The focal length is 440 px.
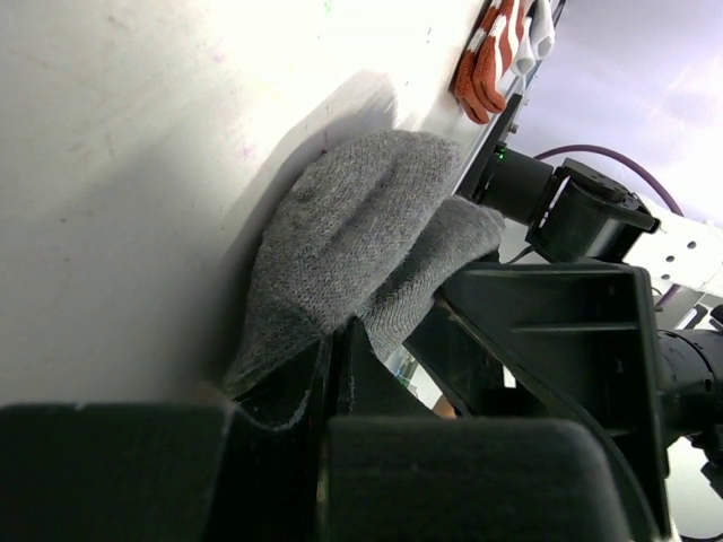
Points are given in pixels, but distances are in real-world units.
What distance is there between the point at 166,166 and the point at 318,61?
0.132ft

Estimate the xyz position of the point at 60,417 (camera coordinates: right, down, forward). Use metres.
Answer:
(-0.023, 0.011, 0.034)

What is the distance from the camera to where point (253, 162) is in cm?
8.0

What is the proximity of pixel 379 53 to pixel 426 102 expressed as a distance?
0.213ft

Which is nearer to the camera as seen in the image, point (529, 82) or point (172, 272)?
point (172, 272)

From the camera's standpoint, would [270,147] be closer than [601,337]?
Yes

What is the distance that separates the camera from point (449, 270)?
149mm

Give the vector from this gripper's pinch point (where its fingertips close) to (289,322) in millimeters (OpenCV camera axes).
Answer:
(-10, -7, -48)

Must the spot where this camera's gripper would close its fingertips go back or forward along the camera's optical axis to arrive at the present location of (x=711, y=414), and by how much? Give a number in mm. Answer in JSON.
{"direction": "forward", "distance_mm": 66}

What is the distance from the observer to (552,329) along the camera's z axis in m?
0.167

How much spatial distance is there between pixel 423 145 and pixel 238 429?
0.097 meters

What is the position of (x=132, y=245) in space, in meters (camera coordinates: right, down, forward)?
(-0.032, -0.004, 0.062)

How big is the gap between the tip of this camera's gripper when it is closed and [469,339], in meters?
0.099

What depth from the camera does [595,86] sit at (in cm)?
60.6

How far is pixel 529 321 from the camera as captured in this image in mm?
166

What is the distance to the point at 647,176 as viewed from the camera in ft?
2.120

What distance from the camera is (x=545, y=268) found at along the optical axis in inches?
6.71

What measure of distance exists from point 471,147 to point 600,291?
0.691ft

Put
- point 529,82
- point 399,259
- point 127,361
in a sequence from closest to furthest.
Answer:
point 127,361, point 399,259, point 529,82

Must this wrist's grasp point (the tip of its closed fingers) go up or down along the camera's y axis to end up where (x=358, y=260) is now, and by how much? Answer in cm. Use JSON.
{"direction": "up", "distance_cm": 2.1}

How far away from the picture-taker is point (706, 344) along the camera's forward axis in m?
0.231

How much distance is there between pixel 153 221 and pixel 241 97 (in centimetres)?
2.4

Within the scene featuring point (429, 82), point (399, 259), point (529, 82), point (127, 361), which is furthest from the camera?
point (529, 82)

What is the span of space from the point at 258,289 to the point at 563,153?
2.373 ft

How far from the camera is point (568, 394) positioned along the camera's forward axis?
16.4 cm

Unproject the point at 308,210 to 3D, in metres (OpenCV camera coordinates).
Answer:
(-0.011, -0.014, 0.099)

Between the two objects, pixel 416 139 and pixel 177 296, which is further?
pixel 416 139
